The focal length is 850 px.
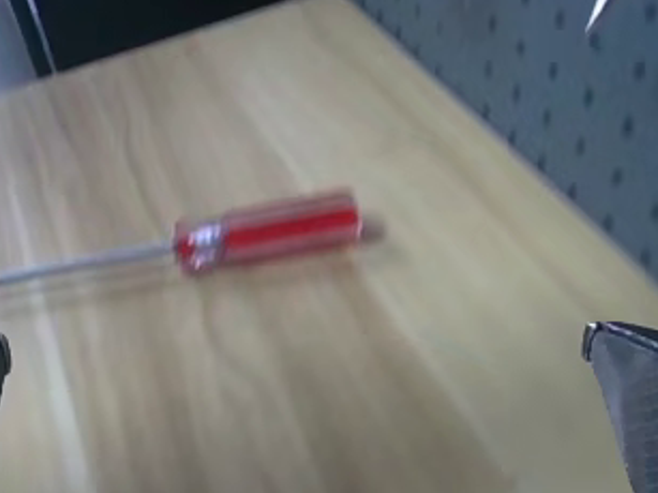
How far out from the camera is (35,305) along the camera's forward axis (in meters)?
0.380

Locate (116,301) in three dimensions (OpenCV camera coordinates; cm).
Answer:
(-9.7, 2.5, 37.7)

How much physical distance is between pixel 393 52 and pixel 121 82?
0.553 feet

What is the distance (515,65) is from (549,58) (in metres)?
0.029

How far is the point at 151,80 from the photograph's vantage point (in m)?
0.525

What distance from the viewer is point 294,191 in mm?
425

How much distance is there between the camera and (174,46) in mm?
556

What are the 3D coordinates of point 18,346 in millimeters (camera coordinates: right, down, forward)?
(-138, 44, 360)

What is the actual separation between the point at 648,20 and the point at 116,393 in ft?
0.787

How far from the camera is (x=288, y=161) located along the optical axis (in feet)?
1.457

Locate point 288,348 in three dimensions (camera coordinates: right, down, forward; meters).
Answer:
(-0.017, 0.042, 0.349)

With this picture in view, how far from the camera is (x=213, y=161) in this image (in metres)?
0.452

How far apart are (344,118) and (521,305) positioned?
161 mm

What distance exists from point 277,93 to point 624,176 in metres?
0.215

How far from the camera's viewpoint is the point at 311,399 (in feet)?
1.076

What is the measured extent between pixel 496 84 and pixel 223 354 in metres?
0.188

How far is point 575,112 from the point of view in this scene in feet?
1.203

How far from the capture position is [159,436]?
12.60 inches
